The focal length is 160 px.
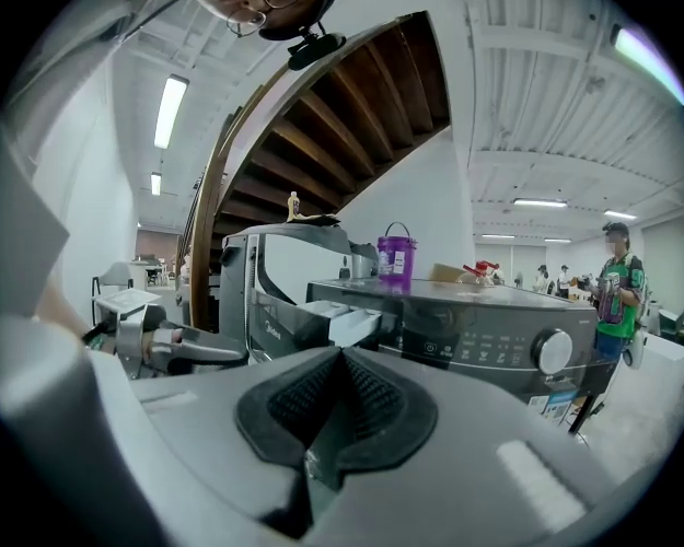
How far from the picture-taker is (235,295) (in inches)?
28.30

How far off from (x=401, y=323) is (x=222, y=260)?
0.87 m

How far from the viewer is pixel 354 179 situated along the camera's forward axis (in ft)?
5.71

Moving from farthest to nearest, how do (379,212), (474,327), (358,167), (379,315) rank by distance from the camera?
(379,212)
(358,167)
(379,315)
(474,327)

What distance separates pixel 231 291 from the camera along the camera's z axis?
738 millimetres

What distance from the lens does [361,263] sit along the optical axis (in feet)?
4.25

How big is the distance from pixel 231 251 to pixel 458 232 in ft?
5.93

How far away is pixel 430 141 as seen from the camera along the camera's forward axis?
1393mm

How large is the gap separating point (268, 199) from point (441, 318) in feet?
5.30

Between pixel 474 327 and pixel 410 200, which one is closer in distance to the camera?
pixel 474 327

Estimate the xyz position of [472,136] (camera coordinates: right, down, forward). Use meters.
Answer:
(1.412, -1.474, 1.165)

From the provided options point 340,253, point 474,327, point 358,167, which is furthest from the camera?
point 358,167

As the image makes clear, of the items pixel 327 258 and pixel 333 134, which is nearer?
pixel 327 258

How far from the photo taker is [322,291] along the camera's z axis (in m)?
0.38

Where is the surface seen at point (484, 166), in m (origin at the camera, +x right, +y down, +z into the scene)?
(2.006, -1.485, 1.621)

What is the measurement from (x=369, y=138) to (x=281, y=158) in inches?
32.17

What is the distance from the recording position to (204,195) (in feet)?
3.56

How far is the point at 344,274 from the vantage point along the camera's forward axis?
815 mm

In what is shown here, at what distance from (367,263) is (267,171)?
1.13 metres

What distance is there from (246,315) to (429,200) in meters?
1.81

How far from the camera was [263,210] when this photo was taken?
5.102ft

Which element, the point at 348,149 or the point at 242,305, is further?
the point at 348,149

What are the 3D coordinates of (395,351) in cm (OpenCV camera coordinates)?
(9.1, 13.5, 26.2)
